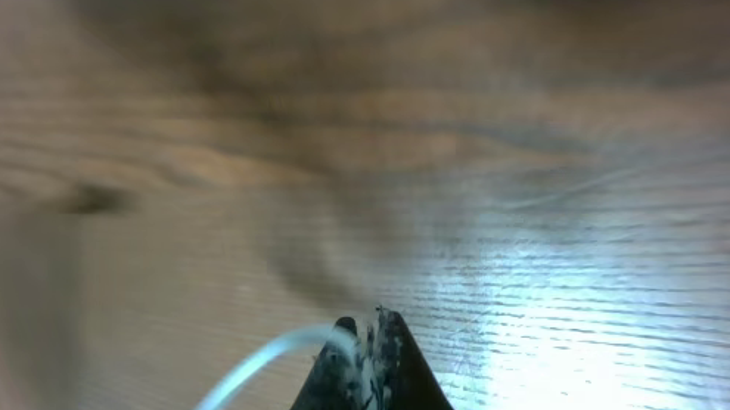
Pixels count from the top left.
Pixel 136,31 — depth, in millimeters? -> 233 mm.
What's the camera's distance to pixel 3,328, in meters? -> That's 0.389 m.
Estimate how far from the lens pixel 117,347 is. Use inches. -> 12.2 in, roughly.
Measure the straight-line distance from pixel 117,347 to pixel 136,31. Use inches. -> Somewhere around 7.9 in.
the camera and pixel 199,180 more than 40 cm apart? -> No.
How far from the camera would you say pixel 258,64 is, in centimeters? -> 20.2 cm from the camera.
